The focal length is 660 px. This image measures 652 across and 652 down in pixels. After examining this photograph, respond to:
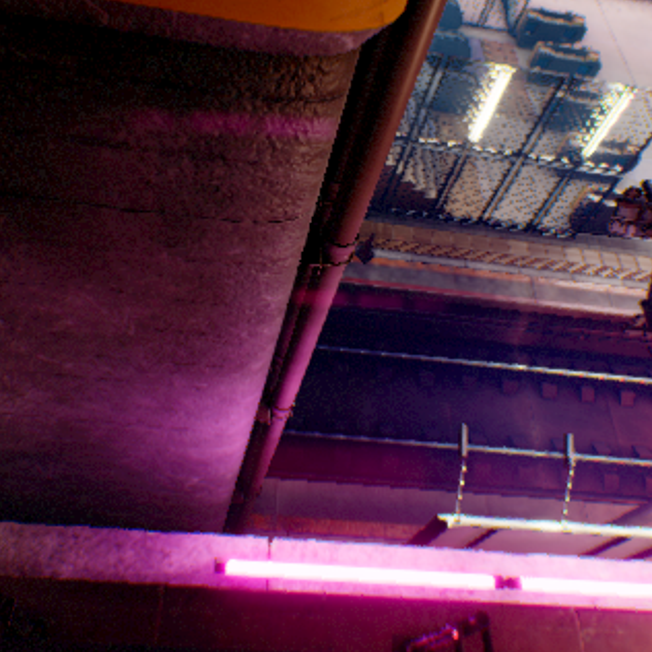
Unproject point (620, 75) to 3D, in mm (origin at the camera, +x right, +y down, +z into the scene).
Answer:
(10005, -8595, 21651)

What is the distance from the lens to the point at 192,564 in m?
5.66

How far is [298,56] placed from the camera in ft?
7.94

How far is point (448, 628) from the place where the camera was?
13.7 feet

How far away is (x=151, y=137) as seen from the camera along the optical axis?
2.76 meters

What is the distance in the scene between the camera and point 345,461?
14.3 meters

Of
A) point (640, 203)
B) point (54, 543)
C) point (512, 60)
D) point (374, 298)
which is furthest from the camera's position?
point (512, 60)

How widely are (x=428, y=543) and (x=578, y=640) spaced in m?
2.67

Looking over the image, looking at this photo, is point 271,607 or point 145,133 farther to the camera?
point 271,607

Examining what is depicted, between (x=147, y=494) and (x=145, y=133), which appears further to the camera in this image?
(x=147, y=494)

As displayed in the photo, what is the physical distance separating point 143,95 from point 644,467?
1571cm

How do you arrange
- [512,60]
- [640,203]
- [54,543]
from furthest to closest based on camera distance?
[512,60]
[640,203]
[54,543]

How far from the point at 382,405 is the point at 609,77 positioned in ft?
47.7

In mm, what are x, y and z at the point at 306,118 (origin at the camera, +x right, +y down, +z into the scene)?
(-86, -896, 2724)

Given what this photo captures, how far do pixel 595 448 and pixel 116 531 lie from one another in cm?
1261

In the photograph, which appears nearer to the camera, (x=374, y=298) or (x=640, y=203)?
(x=640, y=203)

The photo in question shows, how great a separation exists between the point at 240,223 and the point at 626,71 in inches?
906

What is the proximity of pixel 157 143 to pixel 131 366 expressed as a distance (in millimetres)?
2197

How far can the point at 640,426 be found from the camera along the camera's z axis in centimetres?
1630

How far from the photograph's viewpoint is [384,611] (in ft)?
16.5

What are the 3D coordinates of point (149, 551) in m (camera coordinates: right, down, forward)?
(-1.43, 1.77, 5.64)

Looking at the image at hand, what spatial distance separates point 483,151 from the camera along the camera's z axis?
47.5ft

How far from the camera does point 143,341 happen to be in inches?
170
